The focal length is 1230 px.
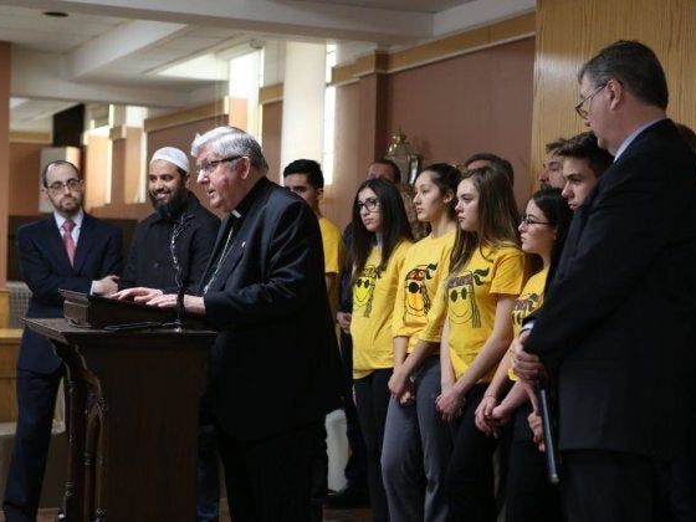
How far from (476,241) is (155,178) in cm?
120

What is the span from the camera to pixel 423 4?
753 cm

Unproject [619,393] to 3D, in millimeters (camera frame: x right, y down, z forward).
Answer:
(558, 272, 2524)

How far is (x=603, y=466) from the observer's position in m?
2.56

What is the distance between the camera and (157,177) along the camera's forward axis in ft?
14.6

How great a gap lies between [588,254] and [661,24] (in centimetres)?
173

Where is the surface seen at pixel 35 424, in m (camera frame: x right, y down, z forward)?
(-1.17, 0.61, 4.59)

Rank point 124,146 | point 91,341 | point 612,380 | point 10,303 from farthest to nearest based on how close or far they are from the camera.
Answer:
point 124,146 > point 10,303 > point 91,341 > point 612,380

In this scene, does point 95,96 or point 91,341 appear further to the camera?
point 95,96

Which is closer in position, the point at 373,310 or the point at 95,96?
the point at 373,310

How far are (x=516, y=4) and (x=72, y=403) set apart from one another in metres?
4.17

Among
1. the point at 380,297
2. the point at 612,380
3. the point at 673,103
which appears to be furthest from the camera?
the point at 380,297

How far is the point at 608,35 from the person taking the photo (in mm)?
4272

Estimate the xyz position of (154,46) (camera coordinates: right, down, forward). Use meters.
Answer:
(-1.51, -1.67, 9.56)

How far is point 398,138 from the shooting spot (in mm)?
7975

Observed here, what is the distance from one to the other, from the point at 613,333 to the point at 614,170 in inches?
13.4

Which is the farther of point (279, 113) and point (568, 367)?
point (279, 113)

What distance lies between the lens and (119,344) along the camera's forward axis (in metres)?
3.21

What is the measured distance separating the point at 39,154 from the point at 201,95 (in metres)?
7.76

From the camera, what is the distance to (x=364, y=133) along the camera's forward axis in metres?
8.49

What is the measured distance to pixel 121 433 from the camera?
10.8ft

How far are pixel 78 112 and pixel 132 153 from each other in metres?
2.89

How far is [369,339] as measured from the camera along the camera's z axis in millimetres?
4817
